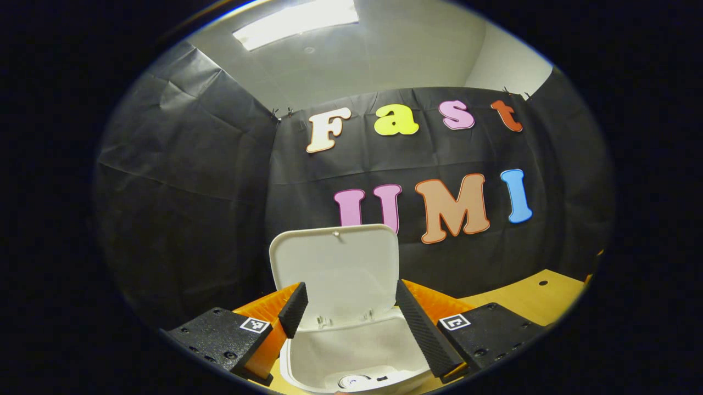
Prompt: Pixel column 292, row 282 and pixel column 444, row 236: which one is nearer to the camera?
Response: pixel column 292, row 282

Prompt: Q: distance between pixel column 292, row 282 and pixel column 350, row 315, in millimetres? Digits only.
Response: 130

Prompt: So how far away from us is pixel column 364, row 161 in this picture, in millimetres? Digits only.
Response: 821

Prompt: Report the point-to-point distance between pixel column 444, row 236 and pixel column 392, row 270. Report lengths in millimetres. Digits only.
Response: 541

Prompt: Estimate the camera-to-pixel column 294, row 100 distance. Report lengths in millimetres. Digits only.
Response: 1891

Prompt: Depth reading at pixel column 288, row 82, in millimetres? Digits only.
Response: 1540

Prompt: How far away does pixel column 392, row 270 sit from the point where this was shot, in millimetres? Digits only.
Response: 257

